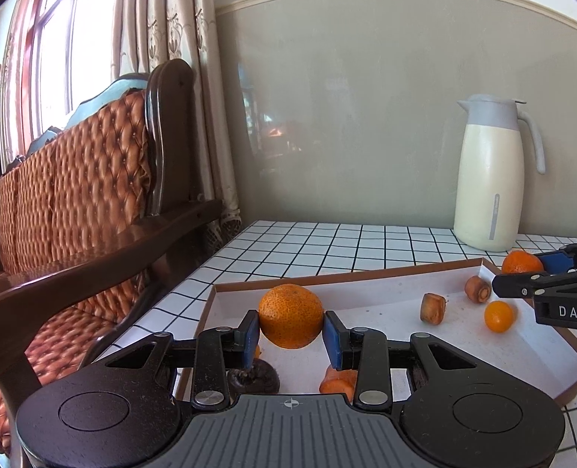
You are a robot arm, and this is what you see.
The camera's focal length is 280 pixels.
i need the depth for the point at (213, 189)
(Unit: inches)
25.5

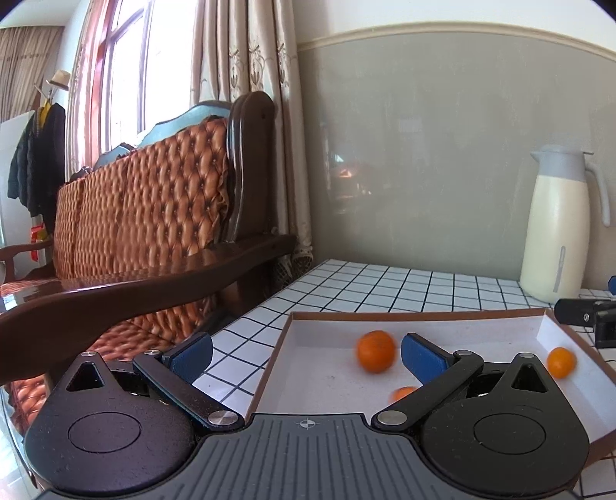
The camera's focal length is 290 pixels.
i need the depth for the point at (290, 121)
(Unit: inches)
24.2

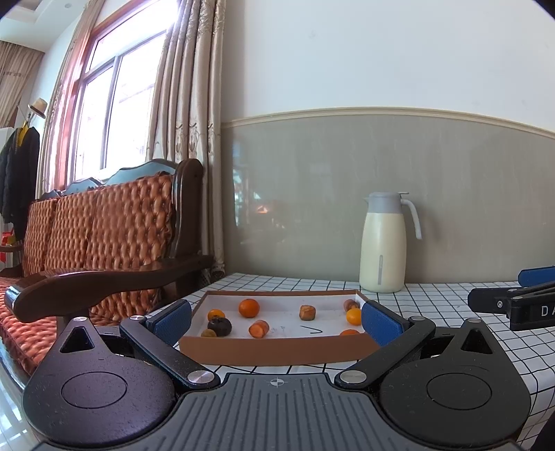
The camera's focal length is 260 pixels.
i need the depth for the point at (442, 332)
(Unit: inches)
3.3

